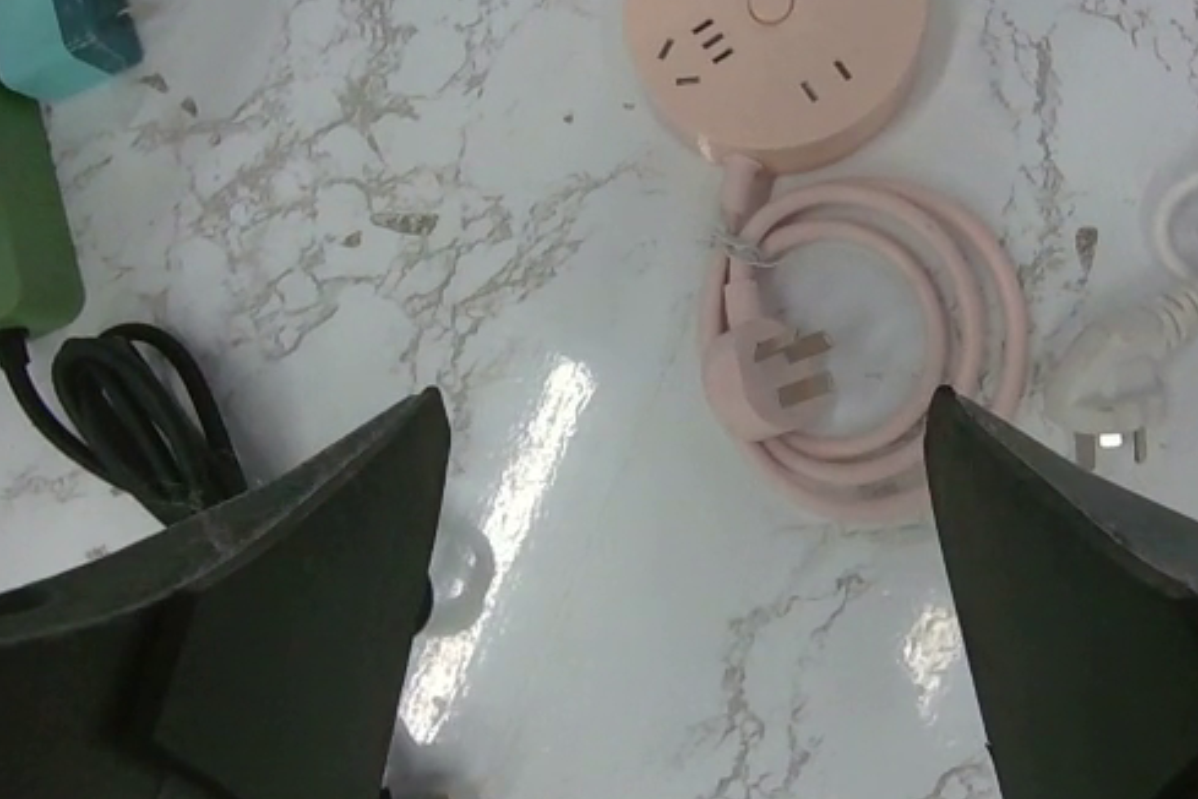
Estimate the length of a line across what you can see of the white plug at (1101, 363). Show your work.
Actual span ≈ 2.9 cm
Opposite edges: (1066, 348), (1161, 388)
Span in pixels = √((1161 - 1066)² + (388 - 348)²) = 103 px
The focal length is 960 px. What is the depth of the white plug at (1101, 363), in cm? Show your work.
Depth = focal length · actual span / span in pixels = 960 · 2.9 / 103 = 27.0 cm
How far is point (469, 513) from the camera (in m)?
0.333
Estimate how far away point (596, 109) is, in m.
0.349
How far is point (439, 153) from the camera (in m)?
0.356
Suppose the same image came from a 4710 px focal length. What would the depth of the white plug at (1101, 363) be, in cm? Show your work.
Depth = focal length · actual span / span in pixels = 4710 · 2.9 / 103 = 132.6 cm
